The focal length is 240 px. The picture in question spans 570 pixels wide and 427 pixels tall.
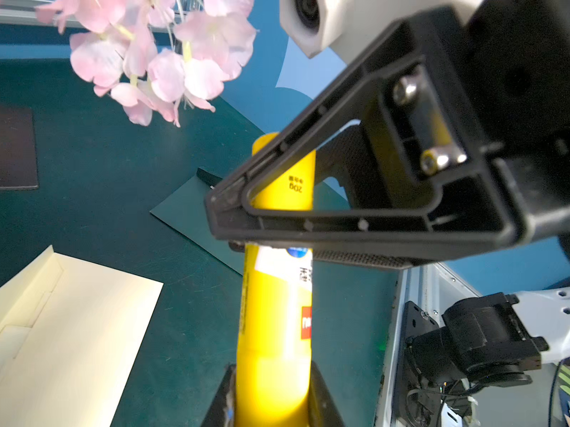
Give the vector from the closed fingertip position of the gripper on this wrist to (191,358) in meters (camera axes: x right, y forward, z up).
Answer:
(-0.089, 0.136, -0.080)

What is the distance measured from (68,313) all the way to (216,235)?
227 millimetres

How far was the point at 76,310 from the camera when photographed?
0.670ft

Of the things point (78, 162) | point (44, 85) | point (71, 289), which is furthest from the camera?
point (44, 85)

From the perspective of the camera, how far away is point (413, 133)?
0.076m

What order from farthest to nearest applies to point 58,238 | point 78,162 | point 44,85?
point 44,85
point 78,162
point 58,238

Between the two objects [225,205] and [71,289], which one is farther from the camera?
[71,289]

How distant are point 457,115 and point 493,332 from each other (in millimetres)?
328

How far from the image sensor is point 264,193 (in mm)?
86

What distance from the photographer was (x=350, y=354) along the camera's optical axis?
320 millimetres

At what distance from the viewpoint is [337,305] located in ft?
1.177

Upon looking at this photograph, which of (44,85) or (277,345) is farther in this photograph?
(44,85)

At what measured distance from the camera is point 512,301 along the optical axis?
0.294 meters

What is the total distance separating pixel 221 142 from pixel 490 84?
0.437m

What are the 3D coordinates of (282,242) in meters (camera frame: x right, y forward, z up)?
(-0.001, 0.077, -0.009)

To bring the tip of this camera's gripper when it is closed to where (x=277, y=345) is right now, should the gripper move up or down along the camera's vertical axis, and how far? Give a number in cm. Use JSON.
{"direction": "up", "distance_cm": 1.8}

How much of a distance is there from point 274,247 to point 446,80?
6.5 centimetres

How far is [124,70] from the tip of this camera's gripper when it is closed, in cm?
16.0

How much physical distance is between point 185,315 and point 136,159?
227mm

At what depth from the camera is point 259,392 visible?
0.226 ft

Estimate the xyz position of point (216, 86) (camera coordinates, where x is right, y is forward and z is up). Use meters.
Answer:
(-0.035, 0.123, 0.060)

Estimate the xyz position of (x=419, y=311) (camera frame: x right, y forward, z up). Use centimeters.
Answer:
(23.0, 41.7, -16.0)

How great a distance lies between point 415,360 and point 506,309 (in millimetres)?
127

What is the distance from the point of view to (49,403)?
6.40 inches

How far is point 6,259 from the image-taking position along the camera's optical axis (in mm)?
203

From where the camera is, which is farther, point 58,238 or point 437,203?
point 58,238

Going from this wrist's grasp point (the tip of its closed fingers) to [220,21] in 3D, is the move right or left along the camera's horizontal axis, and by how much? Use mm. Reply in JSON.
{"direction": "left", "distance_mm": 24}
